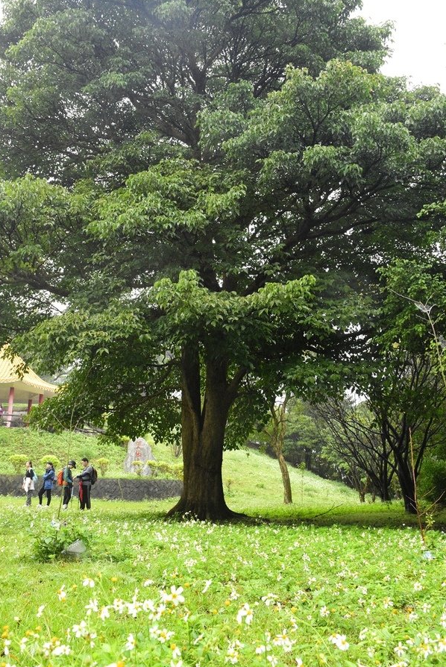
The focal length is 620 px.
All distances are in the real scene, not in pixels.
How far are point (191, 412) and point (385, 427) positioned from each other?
273 inches

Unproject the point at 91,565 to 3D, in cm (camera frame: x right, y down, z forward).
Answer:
(-132, 232, 620)

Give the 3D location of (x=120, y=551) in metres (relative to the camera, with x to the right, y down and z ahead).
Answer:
(-1.12, 2.38, 6.75)

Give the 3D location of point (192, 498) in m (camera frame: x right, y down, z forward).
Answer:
(-0.64, 3.50, 13.18)

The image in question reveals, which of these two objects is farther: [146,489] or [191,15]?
[146,489]

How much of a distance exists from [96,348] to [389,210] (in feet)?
20.2

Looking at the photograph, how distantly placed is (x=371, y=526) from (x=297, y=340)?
3.95 metres

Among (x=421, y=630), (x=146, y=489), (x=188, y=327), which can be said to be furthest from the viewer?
(x=146, y=489)

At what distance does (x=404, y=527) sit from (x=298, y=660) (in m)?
10.1

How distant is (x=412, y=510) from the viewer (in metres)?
17.5

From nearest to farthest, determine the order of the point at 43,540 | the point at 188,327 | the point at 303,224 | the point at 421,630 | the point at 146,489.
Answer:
the point at 421,630
the point at 43,540
the point at 188,327
the point at 303,224
the point at 146,489

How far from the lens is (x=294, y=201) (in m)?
12.0

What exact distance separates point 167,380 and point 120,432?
5.67 ft

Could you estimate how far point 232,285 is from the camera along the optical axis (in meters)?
13.0

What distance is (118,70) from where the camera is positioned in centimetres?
1172

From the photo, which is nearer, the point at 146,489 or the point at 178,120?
the point at 178,120

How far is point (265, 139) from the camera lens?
1048 centimetres

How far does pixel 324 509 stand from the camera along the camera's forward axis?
61.4ft

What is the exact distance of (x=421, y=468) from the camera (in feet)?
63.9

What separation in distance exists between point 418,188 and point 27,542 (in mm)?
9134

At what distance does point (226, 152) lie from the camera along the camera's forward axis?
39.1 feet

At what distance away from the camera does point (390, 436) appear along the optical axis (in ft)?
63.8

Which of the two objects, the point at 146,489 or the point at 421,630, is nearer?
the point at 421,630
